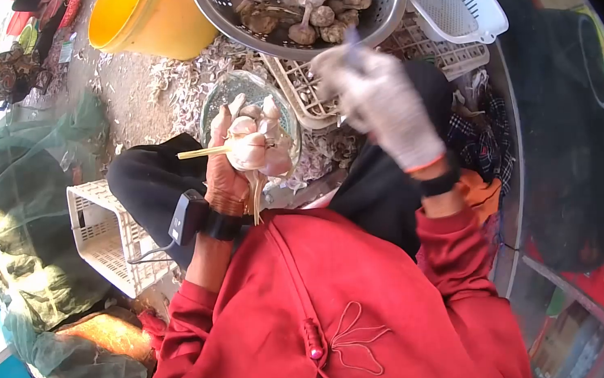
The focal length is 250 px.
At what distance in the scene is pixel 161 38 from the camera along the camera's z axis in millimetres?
595

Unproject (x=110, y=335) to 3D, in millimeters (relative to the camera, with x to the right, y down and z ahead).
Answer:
(-1086, 826, 928)

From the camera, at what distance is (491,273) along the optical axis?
2.296 ft

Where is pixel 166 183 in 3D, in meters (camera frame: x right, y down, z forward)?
(-0.239, -0.014, 0.397)

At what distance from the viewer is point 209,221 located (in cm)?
30.4

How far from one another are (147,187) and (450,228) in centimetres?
46.5

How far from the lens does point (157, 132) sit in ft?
2.980

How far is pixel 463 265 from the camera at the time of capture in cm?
25.3

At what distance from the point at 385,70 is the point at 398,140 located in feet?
0.219

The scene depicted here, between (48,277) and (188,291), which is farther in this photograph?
(48,277)

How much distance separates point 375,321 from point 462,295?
122 millimetres

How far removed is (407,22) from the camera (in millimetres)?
446

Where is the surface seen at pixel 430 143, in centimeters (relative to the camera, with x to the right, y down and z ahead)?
(12.1, -4.5, 21.0)

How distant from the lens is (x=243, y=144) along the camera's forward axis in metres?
0.284

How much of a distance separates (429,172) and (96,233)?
55.78 inches

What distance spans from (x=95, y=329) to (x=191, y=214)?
4.585 feet

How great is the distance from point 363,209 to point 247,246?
180 mm

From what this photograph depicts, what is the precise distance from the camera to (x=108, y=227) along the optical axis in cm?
106.7

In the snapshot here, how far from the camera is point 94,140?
104.8 centimetres
